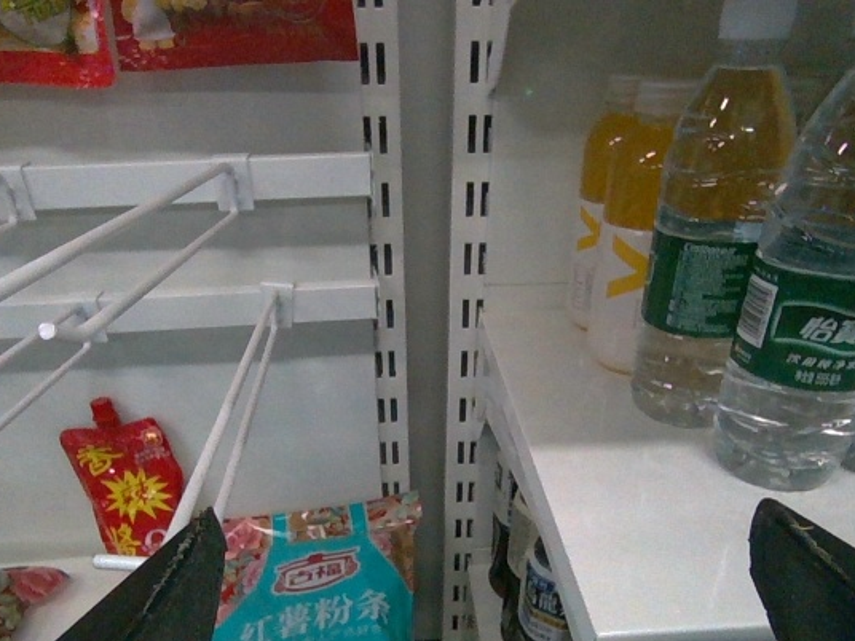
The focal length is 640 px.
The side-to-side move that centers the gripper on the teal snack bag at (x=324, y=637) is 9 cm left.
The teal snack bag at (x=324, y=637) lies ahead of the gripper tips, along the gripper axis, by 26 cm.
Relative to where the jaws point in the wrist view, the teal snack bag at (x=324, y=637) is 34 cm down.
